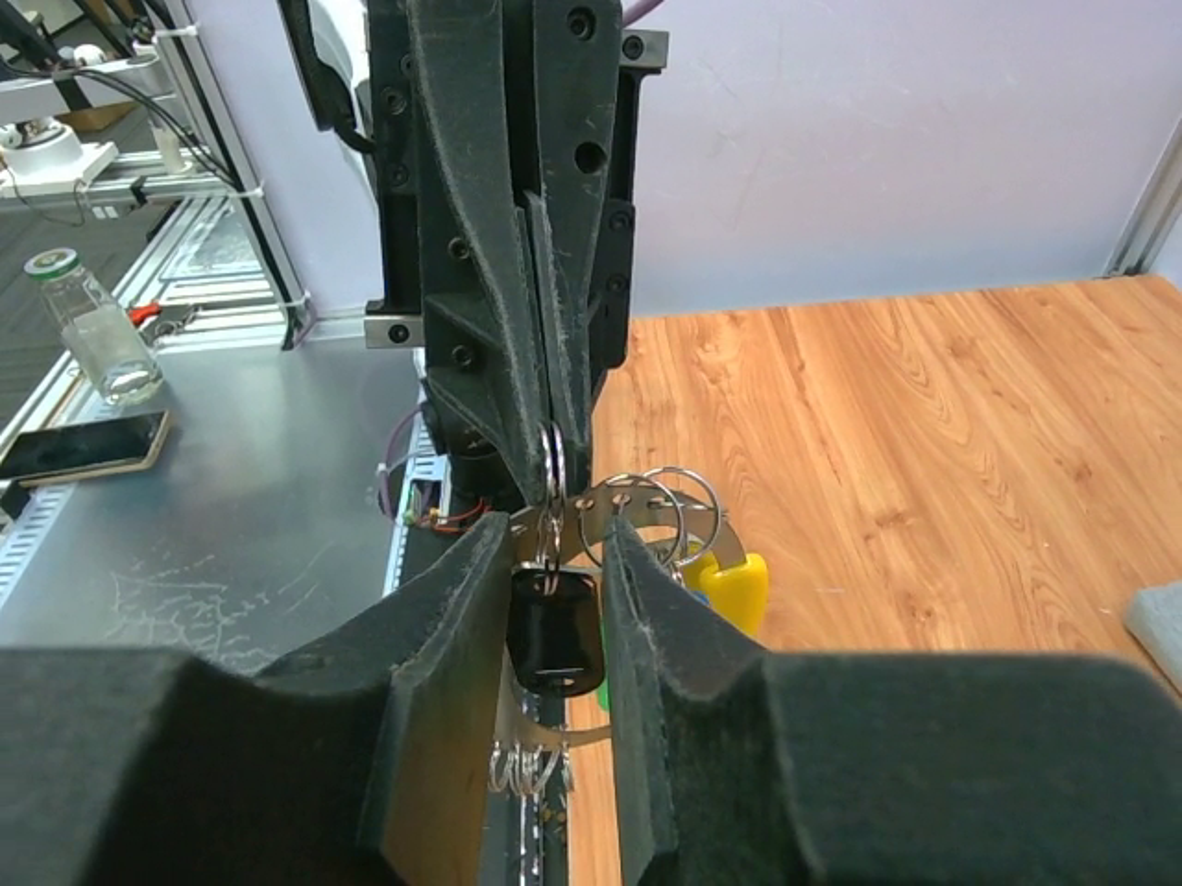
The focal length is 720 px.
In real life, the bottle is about 176mm long.
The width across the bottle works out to 65mm.
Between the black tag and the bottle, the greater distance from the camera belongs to the bottle.
